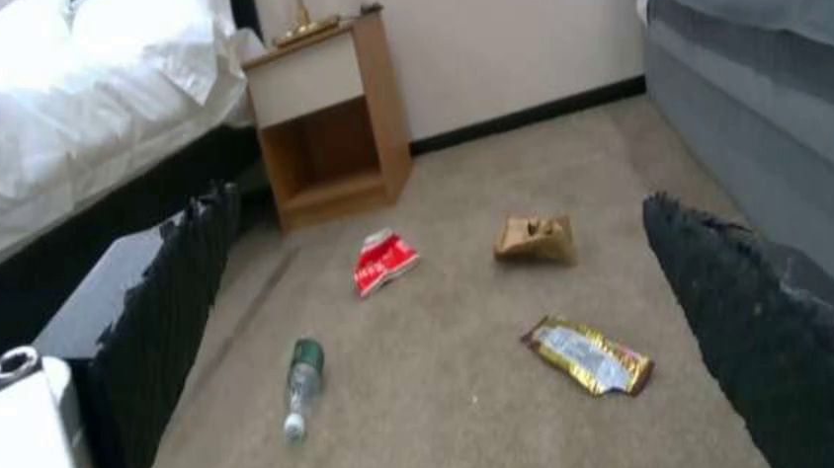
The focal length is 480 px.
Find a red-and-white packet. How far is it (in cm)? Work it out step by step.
Location: (387, 258)
Endpoints: (354, 275), (405, 242)
Apparent size = √((405 - 354)² + (275 - 242)²) = 61 px
Actual size ≈ 14.3 cm
Distance from the camera = focal length × actual size / apparent size = 480 × 14.3 / 61 = 112.5 cm
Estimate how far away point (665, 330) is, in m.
0.721
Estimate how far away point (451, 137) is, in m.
1.812
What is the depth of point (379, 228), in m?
1.398
